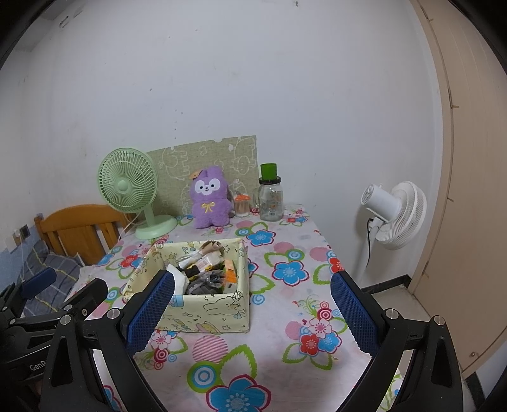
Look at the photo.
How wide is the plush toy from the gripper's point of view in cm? 12.3
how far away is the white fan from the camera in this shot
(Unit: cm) 58.8
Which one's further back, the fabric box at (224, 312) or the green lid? green lid
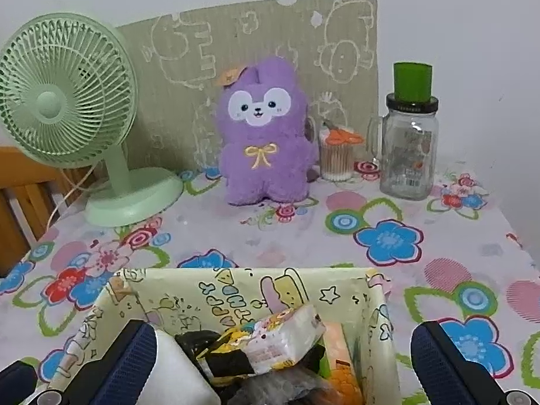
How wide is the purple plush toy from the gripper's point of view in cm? 12.0
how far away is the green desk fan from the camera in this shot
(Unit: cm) 34.1
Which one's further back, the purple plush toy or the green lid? purple plush toy
